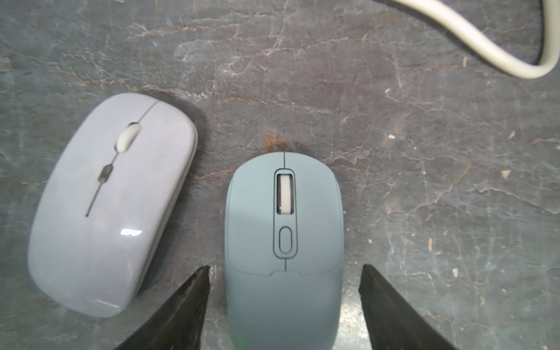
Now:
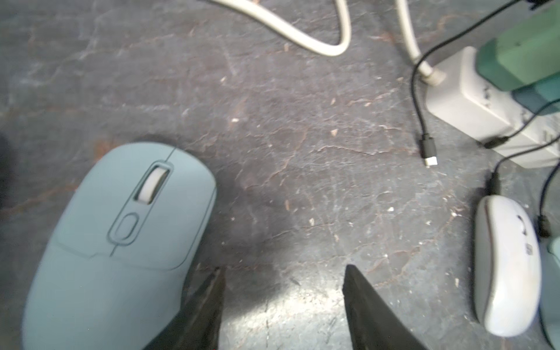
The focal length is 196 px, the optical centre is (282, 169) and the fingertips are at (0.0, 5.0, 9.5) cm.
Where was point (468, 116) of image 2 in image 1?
out of view
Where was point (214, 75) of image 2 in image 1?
[379, 85]
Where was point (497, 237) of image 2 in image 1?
out of view
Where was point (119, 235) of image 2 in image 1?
[283, 250]
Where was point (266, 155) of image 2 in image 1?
[418, 182]
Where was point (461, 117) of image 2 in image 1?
out of view
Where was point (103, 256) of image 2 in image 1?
[279, 272]
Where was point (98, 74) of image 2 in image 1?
[278, 71]
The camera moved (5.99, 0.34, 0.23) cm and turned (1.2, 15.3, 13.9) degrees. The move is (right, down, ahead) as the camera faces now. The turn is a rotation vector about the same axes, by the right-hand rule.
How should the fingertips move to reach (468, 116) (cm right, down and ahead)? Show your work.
In image 1: out of view, so can't triangulate
Depth ≈ 17.4 cm
Right of the camera ≈ 16.5 cm
Down from the camera ≈ -4.4 cm
From the fingertips = (right, down, depth) − fingertips = (16.5, -4.4, 17.4) − (0.0, 5.0, 9.5) = (16.5, -9.4, 7.9) cm
Between the fingers? no
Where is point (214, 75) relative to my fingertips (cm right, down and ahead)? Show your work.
In image 1: (379, 85)
Lens distortion: small
Corrected for the turn = (379, 85) rotated by (-1.2, -15.3, -13.9) degrees = (300, 83)
Parallax in x = 300 − 214 = 86 px
Pixels from centre = 300 − 282 = 18 px
Depth = (focal length × move right − pixels from centre × move ahead) ÷ parallax = (196 × 5.99 − 18 × 0.23) ÷ 86 = (1174.04 − 4.14) ÷ 86 = 1169.9 ÷ 86 = 13.6 cm
Right of the camera ≈ -4.7 cm
Down from the camera ≈ -6.1 cm
From the fingertips = (right, down, depth) − fingertips = (-4.7, -6.1, 13.6) − (0.0, 5.0, 9.5) = (-4.7, -11.1, 4.1) cm
Between the fingers? no
